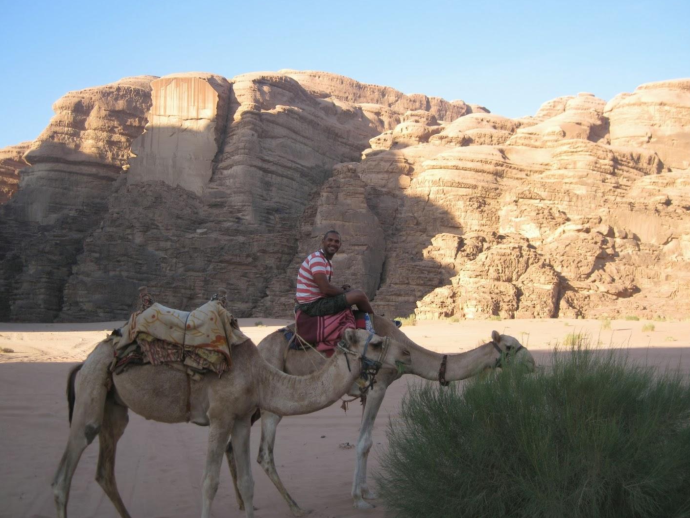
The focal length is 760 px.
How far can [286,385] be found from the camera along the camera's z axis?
5986 mm

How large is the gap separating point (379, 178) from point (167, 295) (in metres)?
17.6

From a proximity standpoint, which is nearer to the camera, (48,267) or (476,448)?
(476,448)

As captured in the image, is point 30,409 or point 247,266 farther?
point 247,266

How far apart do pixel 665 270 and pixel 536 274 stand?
9009 millimetres

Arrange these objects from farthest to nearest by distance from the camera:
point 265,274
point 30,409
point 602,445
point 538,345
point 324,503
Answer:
point 265,274 → point 538,345 → point 30,409 → point 324,503 → point 602,445

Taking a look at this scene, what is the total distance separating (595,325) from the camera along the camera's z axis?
99.8ft

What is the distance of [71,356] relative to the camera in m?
22.3

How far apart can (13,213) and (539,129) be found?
45.3 metres

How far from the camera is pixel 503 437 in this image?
576cm

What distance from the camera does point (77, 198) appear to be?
223 feet

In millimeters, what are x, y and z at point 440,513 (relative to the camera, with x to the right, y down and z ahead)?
(725, 1944, 5813)

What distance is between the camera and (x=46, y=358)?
20.9 metres

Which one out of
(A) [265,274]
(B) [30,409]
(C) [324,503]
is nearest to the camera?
(C) [324,503]

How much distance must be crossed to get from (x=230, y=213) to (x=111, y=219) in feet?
29.7

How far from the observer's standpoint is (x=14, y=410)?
471 inches

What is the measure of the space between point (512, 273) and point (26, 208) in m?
46.7

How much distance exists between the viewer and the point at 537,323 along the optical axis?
107ft

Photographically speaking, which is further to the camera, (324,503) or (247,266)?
(247,266)

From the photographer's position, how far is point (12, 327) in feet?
145

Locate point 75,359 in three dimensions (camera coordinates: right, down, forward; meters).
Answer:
(-7.54, 2.81, 21.08)

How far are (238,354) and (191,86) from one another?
64061 millimetres

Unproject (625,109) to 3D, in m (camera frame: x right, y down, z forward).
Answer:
(22.99, -12.25, 62.79)
